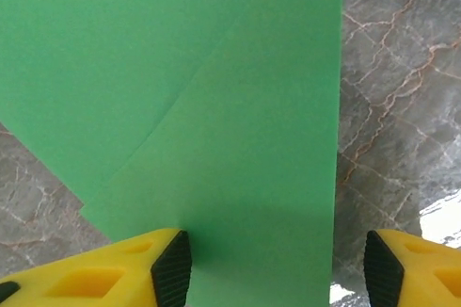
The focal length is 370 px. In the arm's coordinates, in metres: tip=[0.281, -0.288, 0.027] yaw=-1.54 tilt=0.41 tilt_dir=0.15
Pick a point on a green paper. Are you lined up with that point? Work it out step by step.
Green paper: pixel (168, 70)
Going straight down, the gripper lands at: (280, 225)
Offset right in the image ≈ -0.031 m
Offset up in the image ≈ 0.046 m
Image right, in the arm's axes = (cos(yaw), sin(yaw)) = (cos(-1.54), sin(-1.54)) = (0.031, -1.000)
Image up, in the arm's axes = (-sin(yaw), cos(yaw)) = (1.000, 0.031)
Move = offset right * image right + offset up * image up = -0.031 * (0.031, -1.000) + 0.046 * (1.000, 0.031) = (0.045, 0.032) m
Goal = tip + move = (0.281, -0.288) + (0.045, 0.032) = (0.326, -0.256) m
Distance to move = sqrt(0.045^2 + 0.032^2) = 0.055 m
Lined up (within 0.02 m)? 0.055 >= 0.02, so no
